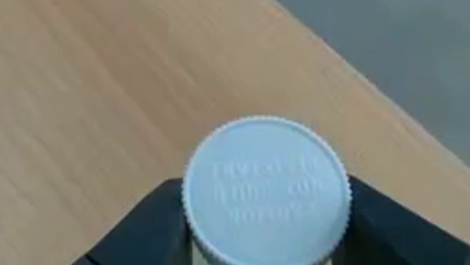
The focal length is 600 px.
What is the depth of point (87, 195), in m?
0.16
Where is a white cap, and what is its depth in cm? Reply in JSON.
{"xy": [265, 182], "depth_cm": 9.1}
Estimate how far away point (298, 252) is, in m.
0.09
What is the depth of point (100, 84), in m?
0.17
